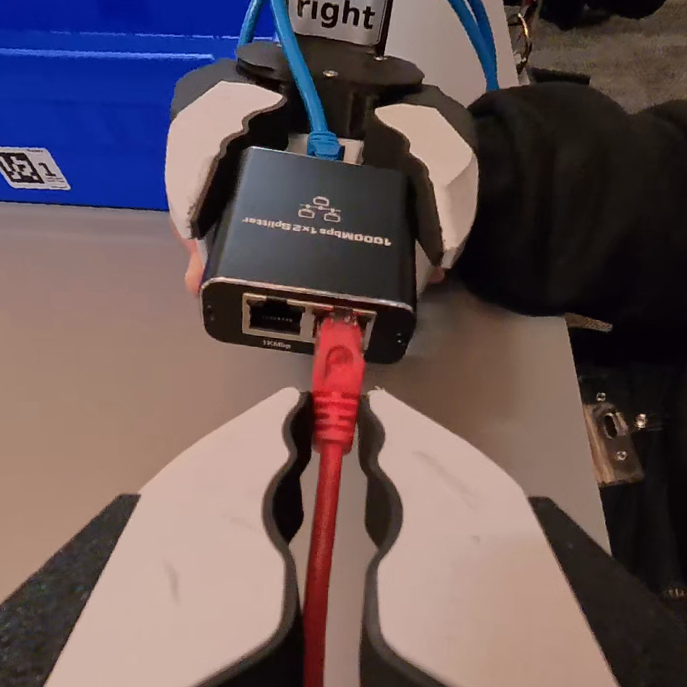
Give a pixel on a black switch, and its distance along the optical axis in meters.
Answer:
(315,233), 0.154 meters

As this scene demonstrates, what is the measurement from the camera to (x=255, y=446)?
0.10 metres

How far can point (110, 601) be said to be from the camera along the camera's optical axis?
70 millimetres

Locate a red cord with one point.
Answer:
(318,579)

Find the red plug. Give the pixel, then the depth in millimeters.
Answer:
(339,361), 137 millimeters

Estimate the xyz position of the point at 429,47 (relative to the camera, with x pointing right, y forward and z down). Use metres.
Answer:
(0.063, 0.487, -0.212)

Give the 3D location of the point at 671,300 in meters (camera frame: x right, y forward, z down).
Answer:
(0.182, 0.338, -0.019)

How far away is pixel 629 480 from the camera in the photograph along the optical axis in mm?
325

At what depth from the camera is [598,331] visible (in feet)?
1.32

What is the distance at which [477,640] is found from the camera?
2.57 inches

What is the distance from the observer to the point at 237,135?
0.18 metres

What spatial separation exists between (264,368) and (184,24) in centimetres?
31.7

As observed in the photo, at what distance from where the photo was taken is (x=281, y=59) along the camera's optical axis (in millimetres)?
242

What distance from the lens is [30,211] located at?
395 mm
